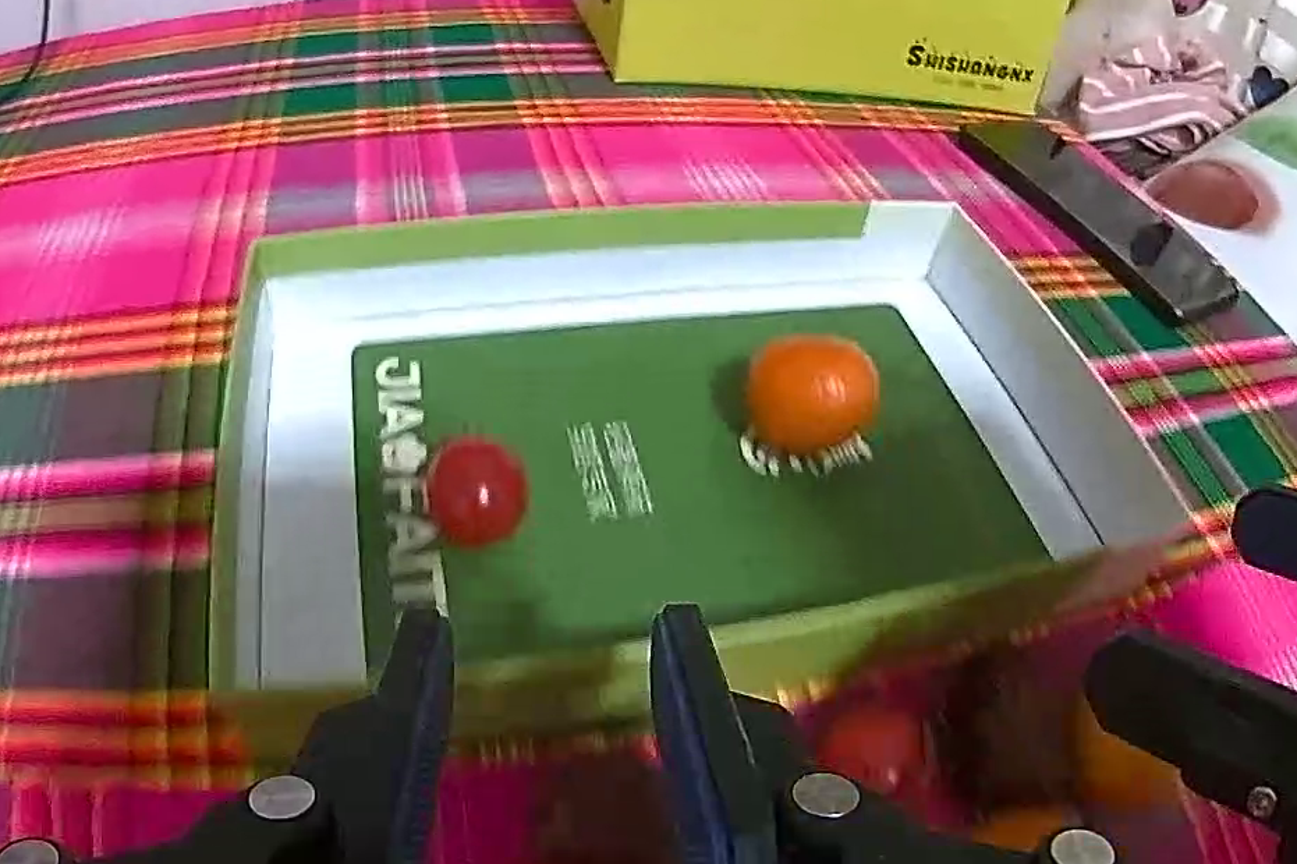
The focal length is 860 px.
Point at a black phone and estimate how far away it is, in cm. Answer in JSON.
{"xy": [1105, 236], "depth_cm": 33.5}
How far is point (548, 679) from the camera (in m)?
0.16
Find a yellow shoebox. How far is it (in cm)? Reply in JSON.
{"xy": [815, 10], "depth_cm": 39.7}
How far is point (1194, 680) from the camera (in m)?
0.10
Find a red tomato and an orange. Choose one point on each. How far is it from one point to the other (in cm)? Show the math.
Red tomato: pixel (477, 489), depth: about 20.1 cm
Orange: pixel (811, 388), depth: about 22.1 cm
Difference in the image plane: about 9.0 cm
Depth difference = 22.1 - 20.1 = 2.0 cm
Straight-line distance = sqrt(difference in the image plane^2 + depth difference^2) = sqrt(9.0^2 + 2.0^2) = 9.2 cm
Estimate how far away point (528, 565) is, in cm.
21.1
